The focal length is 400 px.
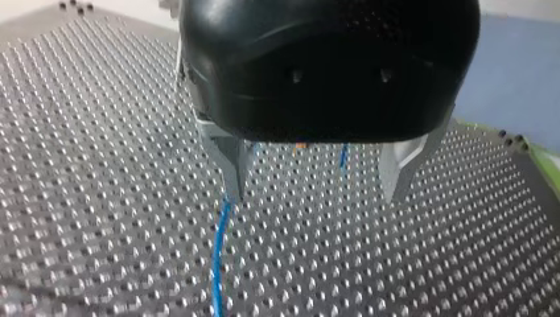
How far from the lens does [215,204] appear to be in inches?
14.90

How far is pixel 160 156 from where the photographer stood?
0.415 m

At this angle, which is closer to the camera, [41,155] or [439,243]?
[41,155]

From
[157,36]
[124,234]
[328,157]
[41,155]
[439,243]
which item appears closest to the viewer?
[124,234]

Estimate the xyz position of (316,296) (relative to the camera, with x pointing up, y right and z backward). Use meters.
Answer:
(-0.101, 0.026, -0.323)

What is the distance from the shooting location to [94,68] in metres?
0.525

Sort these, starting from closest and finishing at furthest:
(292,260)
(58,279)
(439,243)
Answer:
(58,279) < (292,260) < (439,243)

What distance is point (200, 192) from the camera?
0.383 meters

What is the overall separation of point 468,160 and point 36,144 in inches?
21.14

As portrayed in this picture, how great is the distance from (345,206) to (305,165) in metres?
0.073

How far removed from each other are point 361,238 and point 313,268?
0.067m

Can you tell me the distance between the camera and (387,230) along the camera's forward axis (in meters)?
0.408

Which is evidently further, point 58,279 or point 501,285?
point 501,285

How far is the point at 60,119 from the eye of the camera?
420mm

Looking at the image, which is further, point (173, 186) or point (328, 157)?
point (328, 157)

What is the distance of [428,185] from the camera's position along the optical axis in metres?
0.495

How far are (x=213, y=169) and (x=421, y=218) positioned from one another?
0.231 m

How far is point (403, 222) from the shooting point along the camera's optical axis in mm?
425

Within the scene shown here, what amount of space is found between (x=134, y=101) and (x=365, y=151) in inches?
11.61

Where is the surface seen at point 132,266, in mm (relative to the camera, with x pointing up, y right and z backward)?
(-71, -113, -300)

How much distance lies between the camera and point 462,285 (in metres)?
0.371

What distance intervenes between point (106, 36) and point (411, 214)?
508 millimetres

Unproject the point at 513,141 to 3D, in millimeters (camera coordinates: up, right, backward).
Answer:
(49, 385, -680)
